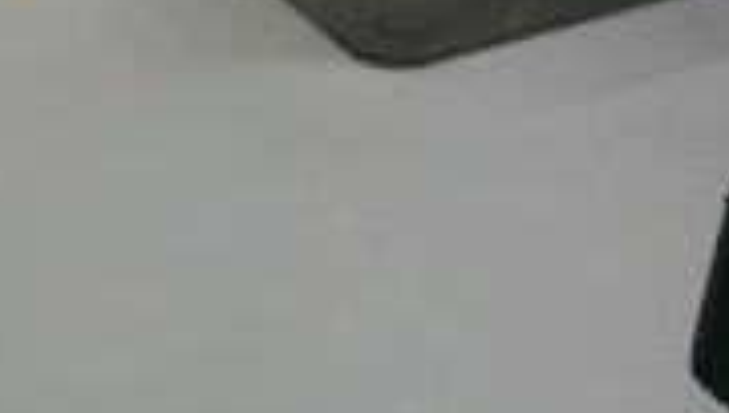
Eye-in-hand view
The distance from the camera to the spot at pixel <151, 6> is 35.1 cm.
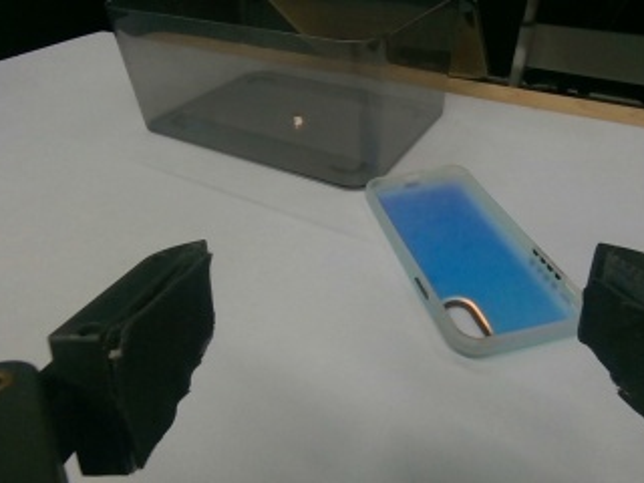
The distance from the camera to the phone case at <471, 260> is 24.1 cm.
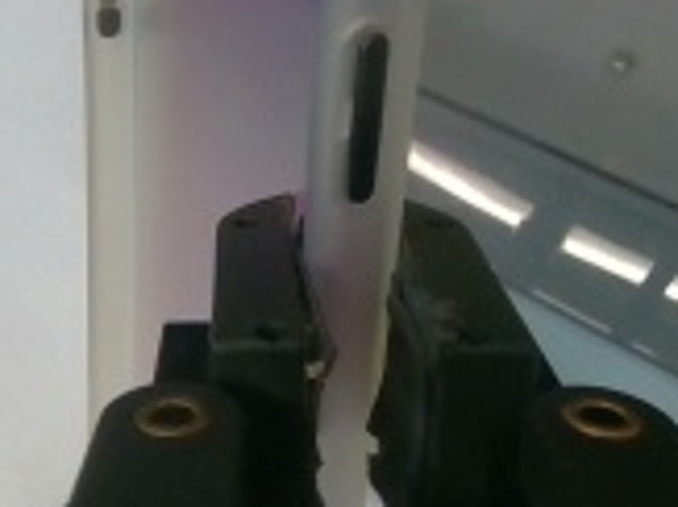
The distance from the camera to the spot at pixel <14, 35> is 34.7 cm.
